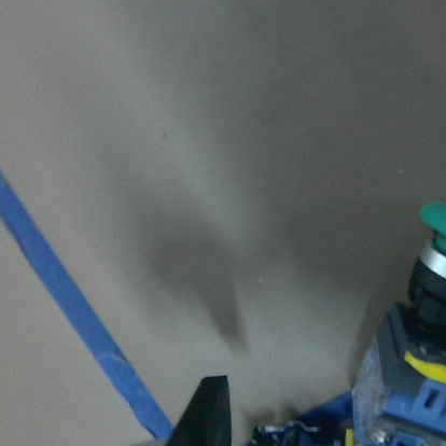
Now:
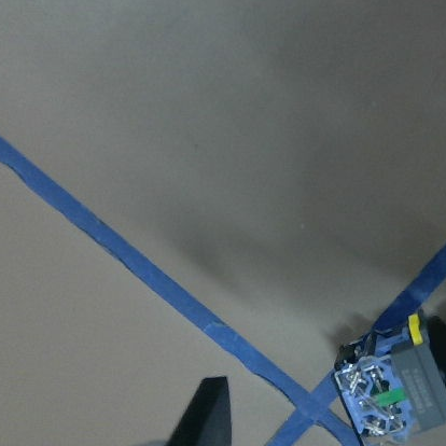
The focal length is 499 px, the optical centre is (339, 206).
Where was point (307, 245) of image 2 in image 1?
[259, 304]
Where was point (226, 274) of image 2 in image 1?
[148, 303]
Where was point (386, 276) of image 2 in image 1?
[336, 370]
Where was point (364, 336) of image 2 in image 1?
[286, 427]
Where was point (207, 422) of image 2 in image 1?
on the gripper
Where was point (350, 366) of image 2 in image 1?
out of view
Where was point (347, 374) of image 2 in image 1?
out of view
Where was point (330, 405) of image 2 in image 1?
out of view
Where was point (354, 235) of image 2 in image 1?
[318, 313]
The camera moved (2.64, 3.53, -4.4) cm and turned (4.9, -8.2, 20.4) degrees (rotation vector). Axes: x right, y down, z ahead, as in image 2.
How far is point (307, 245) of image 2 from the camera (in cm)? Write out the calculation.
Match in image 1: (259, 304)
Lens distortion: small
Without the rotation = (259, 304) rotated by (-4.9, 8.2, -20.4) degrees = (376, 357)
Parallax in y = 357 - 245 = 112 px
Pixels from centre = 357 - 206 = 151 px
Depth = (focal length * move down - pixels from centre * move ahead) / parallax = (499 * 3.53 - 151 * (-4.4)) / 112 = (1761.47 - (-664.4)) / 112 = 2425.87 / 112 = 21.7 cm
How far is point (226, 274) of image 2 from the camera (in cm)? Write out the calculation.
Match in image 1: (148, 303)
Lens distortion: small
Without the rotation = (148, 303) rotated by (-4.9, 8.2, -20.4) degrees = (273, 391)
Parallax in y = 391 - 274 = 117 px
Pixels from centre = 391 - 206 = 185 px
Depth = (focal length * move down - pixels from centre * move ahead) / parallax = (499 * 3.53 - 185 * (-4.4)) / 117 = (1761.47 - (-814)) / 117 = 2575.47 / 117 = 22.0 cm
